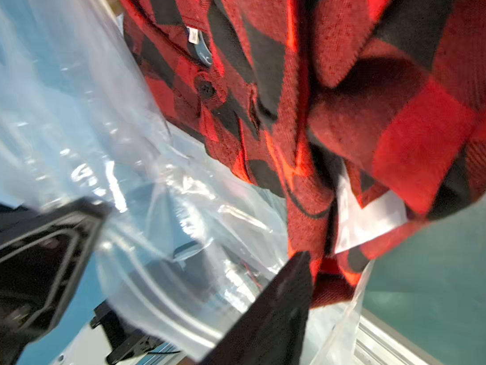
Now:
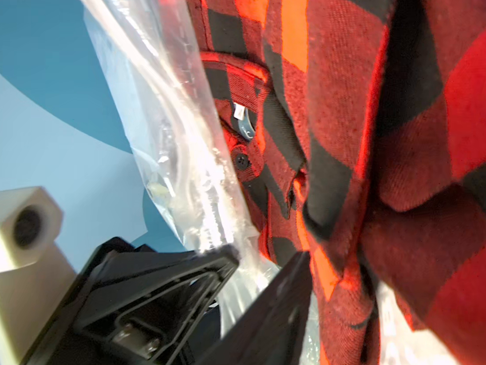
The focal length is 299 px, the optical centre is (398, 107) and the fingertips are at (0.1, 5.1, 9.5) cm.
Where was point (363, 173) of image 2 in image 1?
[295, 46]
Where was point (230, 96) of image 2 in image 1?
[182, 19]
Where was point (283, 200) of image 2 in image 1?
[248, 119]
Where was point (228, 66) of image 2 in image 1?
out of view
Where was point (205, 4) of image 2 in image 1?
out of view
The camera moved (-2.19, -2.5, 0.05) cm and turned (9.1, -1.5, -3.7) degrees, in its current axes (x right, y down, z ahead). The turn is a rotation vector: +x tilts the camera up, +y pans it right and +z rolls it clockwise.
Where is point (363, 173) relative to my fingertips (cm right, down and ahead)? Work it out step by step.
In image 1: (295, 46)
Lens distortion: small, but non-square pixels can throw off triangulation
Depth by eye ≈ 9.5 cm
Right of the camera = (x - centre x) × depth / focal length = (363 - 398) × 9.5 / 299 = -1.1 cm
Down from the camera = (y - centre y) × depth / focal length = (173 - 107) × 9.5 / 299 = 2.1 cm
Offset = (right, down, depth) - fingertips = (-1.1, 2.1, 9.5) - (0.1, 5.1, 9.5) = (-1.2, -3.0, 0.0) cm
Would the fingertips close on that exact spot? no
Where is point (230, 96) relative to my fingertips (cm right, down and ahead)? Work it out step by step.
In image 1: (182, 19)
Lens distortion: small, but non-square pixels can throw off triangulation
Depth by eye ≈ 21.4 cm
Right of the camera = (x - centre x) × depth / focal length = (230 - 398) × 21.4 / 299 = -12.0 cm
Down from the camera = (y - centre y) × depth / focal length = (96 - 107) × 21.4 / 299 = -0.8 cm
Offset = (right, down, depth) - fingertips = (-12.0, -0.8, 21.4) - (0.1, 5.1, 9.5) = (-12.1, -5.9, 11.9) cm
Would the fingertips close on that exact spot? no
